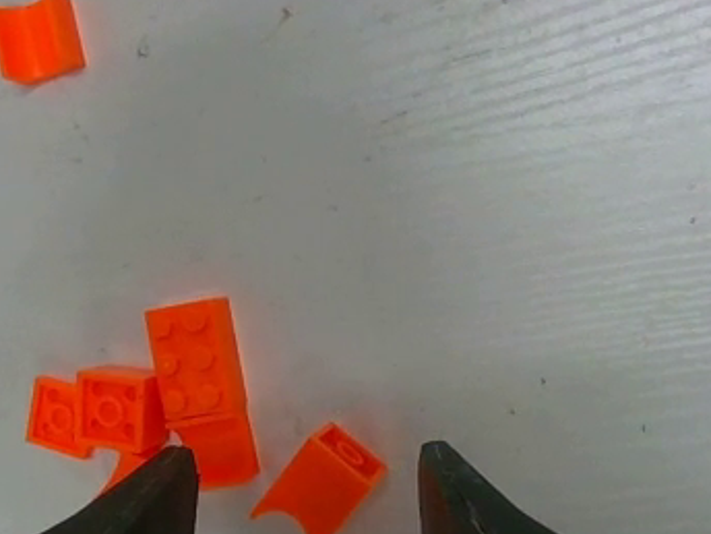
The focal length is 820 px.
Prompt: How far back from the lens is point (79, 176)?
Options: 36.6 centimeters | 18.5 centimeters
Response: 18.5 centimeters

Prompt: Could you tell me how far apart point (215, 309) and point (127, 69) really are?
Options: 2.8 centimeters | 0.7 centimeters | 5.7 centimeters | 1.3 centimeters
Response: 5.7 centimeters

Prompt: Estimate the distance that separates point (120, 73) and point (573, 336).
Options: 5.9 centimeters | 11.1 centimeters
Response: 11.1 centimeters

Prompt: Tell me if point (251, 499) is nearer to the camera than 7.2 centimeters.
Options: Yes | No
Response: No

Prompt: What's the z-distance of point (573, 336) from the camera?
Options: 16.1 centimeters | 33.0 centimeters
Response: 16.1 centimeters

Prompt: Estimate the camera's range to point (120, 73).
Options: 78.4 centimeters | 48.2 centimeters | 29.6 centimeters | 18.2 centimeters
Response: 18.2 centimeters

